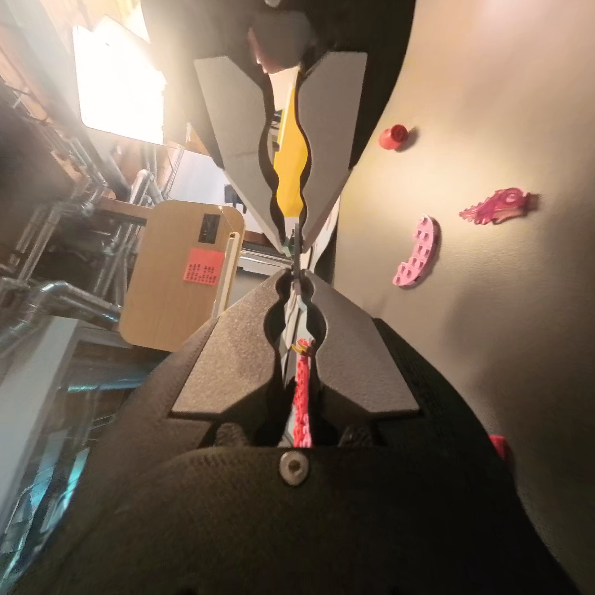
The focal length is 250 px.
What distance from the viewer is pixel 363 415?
6.4 cm

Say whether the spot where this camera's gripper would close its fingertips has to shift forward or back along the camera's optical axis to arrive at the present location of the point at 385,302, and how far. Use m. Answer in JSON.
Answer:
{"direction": "forward", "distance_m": 0.036}

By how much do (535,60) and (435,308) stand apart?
11.5 centimetres

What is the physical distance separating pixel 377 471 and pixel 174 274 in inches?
23.33

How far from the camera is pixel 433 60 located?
19.0 cm

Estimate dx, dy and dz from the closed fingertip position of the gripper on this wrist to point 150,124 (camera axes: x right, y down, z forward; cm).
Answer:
(-49.1, -56.3, 68.2)

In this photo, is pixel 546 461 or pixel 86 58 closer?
pixel 546 461

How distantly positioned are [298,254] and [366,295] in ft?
0.334

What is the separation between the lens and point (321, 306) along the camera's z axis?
4.06 inches

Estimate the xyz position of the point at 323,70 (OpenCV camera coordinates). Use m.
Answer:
(0.010, -0.086, 0.095)

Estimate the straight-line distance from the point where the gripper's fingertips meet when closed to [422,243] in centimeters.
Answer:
7.8

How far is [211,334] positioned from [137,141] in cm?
509.7

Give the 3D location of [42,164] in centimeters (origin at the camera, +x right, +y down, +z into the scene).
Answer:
(-243.2, -126.7, 238.2)

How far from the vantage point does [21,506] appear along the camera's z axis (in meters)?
2.568

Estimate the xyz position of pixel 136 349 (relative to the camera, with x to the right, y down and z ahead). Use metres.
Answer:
(-2.811, 0.901, 4.358)

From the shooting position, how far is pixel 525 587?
0.037 m

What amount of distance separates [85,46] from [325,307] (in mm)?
963

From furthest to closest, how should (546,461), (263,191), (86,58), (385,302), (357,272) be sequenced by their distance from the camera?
(86,58) → (357,272) → (385,302) → (263,191) → (546,461)

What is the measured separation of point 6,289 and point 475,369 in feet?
10.885

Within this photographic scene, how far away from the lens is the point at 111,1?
3.183 metres

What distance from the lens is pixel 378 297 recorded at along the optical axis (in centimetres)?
19.9

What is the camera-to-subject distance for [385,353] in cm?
8.2

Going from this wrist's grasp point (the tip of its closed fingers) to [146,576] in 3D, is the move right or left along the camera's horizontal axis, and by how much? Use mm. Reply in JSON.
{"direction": "left", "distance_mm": 23}

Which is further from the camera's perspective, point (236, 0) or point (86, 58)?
point (86, 58)

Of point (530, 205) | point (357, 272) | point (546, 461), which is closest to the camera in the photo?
point (546, 461)

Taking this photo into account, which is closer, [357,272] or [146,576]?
[146,576]

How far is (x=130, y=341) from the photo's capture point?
1.774 ft
